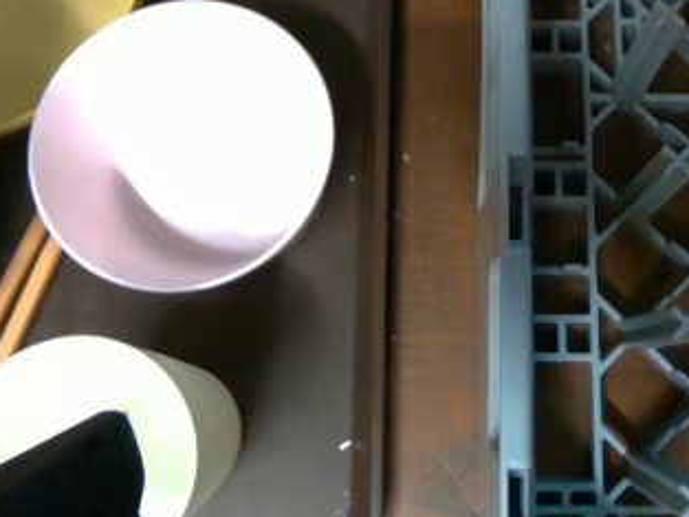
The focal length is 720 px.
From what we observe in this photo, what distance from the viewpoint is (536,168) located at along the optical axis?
29.7 centimetres

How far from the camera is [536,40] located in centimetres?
31.1

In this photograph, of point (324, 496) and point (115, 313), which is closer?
point (324, 496)

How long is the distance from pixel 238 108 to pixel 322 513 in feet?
0.574

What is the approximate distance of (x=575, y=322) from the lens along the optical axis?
0.931 feet

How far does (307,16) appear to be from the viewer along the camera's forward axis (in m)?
0.340

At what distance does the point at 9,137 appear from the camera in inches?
14.00

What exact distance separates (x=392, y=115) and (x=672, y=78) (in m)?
0.128

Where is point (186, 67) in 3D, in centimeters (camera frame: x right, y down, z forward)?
(-6.5, -8.1, 31.4)

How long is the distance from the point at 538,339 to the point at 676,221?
8.1 centimetres

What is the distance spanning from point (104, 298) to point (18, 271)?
0.129ft

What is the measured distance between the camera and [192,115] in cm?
32.8

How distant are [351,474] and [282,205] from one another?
0.117 meters

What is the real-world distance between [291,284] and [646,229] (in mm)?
154

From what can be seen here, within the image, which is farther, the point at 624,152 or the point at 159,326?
the point at 159,326

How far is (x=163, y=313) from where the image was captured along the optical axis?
32.9cm

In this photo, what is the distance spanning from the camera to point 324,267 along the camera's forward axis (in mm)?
320

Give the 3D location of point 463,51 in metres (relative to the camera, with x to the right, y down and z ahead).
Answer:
(0.056, -0.097, 0.326)

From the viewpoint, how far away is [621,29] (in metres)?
0.302

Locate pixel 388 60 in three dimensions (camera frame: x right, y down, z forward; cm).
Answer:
(2.1, -9.2, 32.9)

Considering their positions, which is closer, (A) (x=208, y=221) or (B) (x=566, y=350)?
(B) (x=566, y=350)
